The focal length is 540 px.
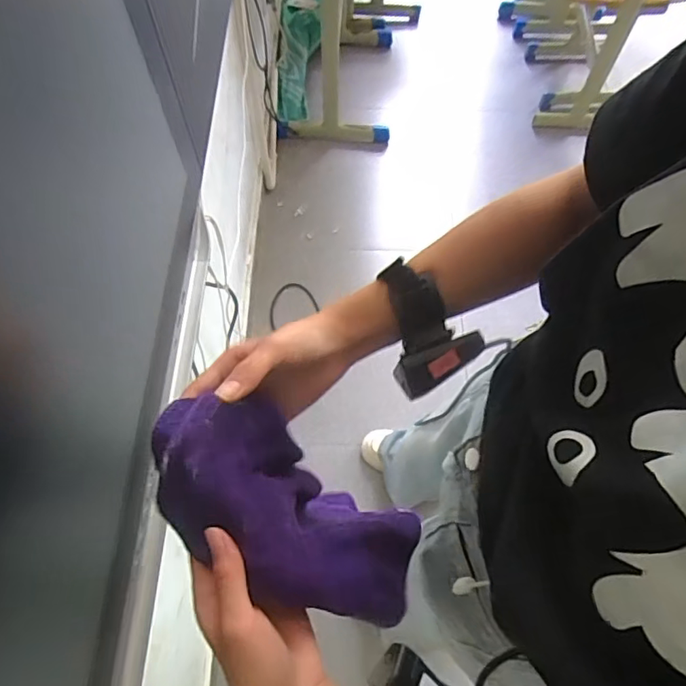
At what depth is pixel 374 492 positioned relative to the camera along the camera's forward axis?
130.6cm

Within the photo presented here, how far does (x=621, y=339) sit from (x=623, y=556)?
0.090 meters

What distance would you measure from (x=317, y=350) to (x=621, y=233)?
209mm

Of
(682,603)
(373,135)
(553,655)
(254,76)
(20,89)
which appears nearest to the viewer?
(682,603)

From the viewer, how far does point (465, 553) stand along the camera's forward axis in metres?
0.408

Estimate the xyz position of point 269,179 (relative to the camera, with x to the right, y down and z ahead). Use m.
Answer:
(-0.228, -0.511, 1.689)

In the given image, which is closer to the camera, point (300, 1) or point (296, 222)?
point (296, 222)

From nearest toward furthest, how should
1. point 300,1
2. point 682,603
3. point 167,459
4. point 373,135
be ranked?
point 682,603 → point 167,459 → point 373,135 → point 300,1

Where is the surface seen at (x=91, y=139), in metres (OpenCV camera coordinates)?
(-0.266, -0.215, 0.570)

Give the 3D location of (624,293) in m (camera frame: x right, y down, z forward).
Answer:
(0.121, -0.022, 0.233)

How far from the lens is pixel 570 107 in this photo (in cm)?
190.0

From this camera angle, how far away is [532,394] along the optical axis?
30.2 centimetres

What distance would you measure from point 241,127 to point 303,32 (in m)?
0.967

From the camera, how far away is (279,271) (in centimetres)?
162.3

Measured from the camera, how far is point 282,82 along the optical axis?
1878mm

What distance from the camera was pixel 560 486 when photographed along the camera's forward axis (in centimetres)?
24.2

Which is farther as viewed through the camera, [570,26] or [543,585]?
[570,26]

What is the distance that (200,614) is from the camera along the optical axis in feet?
1.043

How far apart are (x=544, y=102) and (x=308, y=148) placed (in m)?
0.883

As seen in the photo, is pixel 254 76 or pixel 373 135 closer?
pixel 254 76

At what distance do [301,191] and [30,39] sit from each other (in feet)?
4.269

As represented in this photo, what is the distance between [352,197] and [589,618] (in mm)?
1693

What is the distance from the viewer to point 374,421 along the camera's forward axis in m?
1.351
